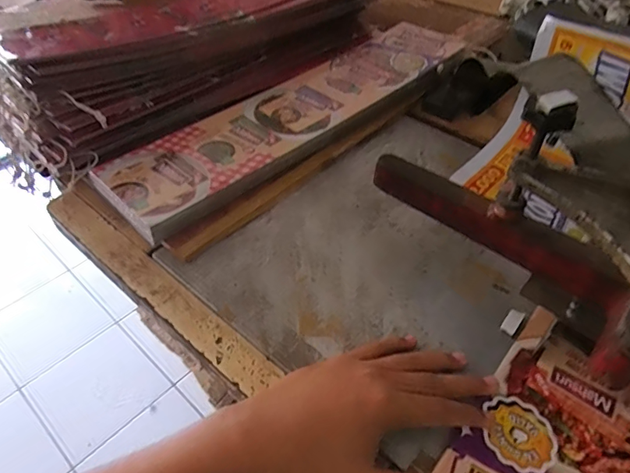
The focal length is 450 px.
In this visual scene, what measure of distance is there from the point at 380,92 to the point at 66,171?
0.414m

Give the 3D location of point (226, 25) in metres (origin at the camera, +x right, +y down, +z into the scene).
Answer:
(-0.120, -0.286, 0.617)

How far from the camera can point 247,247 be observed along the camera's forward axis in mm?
468

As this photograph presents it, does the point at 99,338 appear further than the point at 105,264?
Yes

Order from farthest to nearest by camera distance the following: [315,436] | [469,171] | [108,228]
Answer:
[469,171]
[108,228]
[315,436]

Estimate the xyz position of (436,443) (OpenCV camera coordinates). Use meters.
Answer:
(0.090, 0.153, 0.337)

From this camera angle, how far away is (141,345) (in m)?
1.401

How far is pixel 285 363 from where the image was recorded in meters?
0.384

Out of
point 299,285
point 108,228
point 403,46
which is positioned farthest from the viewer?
point 403,46

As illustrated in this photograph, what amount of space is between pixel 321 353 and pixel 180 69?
0.407m

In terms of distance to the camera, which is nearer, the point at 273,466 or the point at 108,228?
the point at 273,466

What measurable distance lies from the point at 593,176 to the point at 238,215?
32.8 centimetres

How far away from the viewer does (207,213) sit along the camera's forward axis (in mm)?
480

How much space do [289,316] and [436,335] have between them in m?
0.133

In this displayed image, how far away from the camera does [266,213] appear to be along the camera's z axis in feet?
1.651

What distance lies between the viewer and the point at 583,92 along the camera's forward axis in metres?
0.416

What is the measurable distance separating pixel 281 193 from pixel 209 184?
0.081m

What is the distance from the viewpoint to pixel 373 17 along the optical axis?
830mm

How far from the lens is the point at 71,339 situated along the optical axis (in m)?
1.927

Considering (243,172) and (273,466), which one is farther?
(243,172)

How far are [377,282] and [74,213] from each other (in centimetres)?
34.0

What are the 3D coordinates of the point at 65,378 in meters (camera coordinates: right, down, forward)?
(-0.737, 0.420, 1.342)

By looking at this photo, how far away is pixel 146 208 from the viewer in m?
0.465
